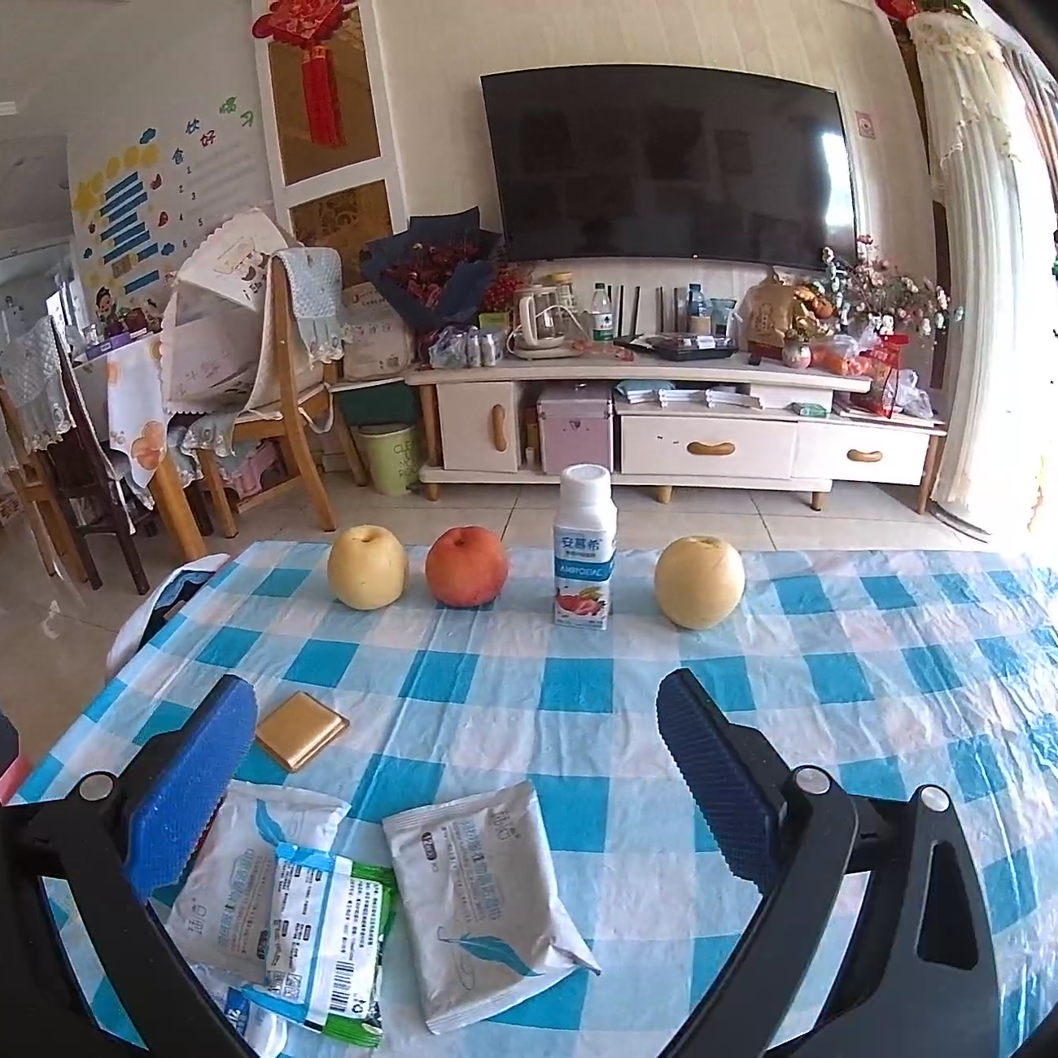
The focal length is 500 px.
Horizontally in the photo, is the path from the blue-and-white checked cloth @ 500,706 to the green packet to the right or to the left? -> left
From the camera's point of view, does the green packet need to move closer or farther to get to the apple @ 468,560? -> farther
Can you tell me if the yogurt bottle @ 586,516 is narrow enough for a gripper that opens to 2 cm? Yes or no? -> no
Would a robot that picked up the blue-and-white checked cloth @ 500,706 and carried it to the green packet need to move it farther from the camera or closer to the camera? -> closer
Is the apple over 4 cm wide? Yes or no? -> yes
